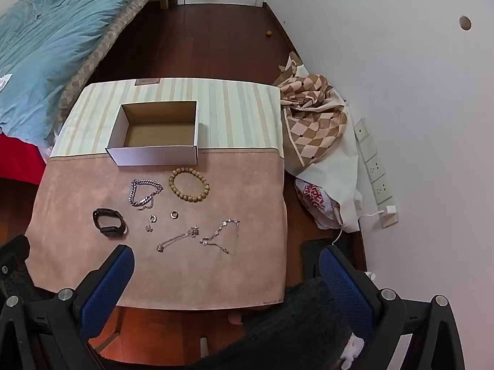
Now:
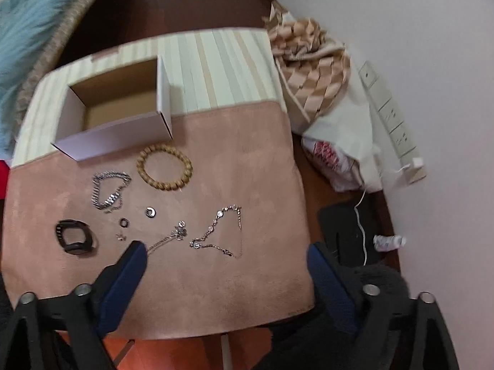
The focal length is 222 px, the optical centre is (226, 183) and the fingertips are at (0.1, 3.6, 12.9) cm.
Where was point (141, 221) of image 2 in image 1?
[166, 220]
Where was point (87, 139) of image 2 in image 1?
[133, 152]
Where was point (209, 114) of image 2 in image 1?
[226, 152]
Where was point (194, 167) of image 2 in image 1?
[210, 189]
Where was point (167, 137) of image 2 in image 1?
[194, 163]
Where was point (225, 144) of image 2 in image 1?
[234, 176]
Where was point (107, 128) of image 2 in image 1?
[151, 148]
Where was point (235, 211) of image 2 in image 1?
[235, 223]
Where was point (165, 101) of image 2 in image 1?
[198, 137]
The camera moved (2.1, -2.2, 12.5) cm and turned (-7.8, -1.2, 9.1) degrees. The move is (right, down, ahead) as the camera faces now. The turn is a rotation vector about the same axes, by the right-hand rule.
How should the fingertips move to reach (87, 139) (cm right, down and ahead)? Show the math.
In image 1: (133, 152)
Lens distortion: too large to triangulate
Estimated depth ~ 26.9 cm
Right of the camera ~ -19.9 cm
Down from the camera ~ -6.3 cm
Offset = (right, down, depth) - fingertips = (-19.9, -6.3, 26.9) - (0.1, 3.6, 12.9) = (-20.0, -9.9, 14.0) cm
Between the fingers? no
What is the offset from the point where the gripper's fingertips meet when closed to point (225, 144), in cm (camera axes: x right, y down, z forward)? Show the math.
In image 1: (234, 176)
Lens distortion: too large to triangulate
Estimated depth ~ 32.4 cm
Right of the camera = (x - centre x) * depth / focal length = (225 - 226) * 32.4 / 222 = -0.1 cm
Down from the camera = (y - centre y) * depth / focal length = (144 - 183) * 32.4 / 222 = -5.7 cm
Offset = (right, down, depth) - fingertips = (-0.1, -5.7, 32.4) - (0.1, 3.6, 12.9) = (-0.2, -9.3, 19.5) cm
Between the fingers? no
